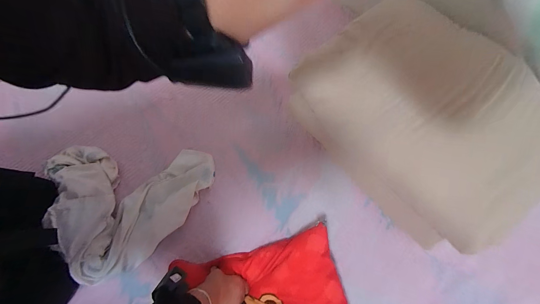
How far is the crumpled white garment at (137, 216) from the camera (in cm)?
59.5
